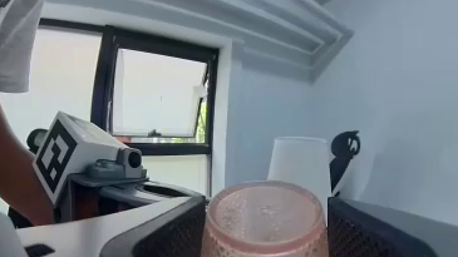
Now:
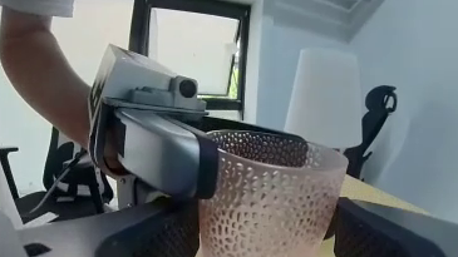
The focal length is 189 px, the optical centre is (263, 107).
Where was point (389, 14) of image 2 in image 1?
[350, 57]
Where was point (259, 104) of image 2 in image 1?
[227, 149]
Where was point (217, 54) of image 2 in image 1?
[185, 98]
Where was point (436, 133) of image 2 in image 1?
[399, 167]
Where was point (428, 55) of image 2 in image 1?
[387, 96]
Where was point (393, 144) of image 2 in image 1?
[358, 183]
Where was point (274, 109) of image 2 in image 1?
[243, 155]
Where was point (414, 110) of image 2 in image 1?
[377, 147]
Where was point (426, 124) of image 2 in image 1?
[389, 159]
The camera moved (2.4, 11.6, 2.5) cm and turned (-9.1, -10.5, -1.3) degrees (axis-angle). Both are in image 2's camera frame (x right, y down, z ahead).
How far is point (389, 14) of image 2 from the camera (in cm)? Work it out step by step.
Match in image 1: (350, 57)
Lens distortion: too large to triangulate
Estimated depth ≈ 137.5 cm
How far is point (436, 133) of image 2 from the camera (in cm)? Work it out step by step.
Match in image 1: (399, 167)
Lens distortion: too large to triangulate
Estimated depth ≈ 105.9 cm
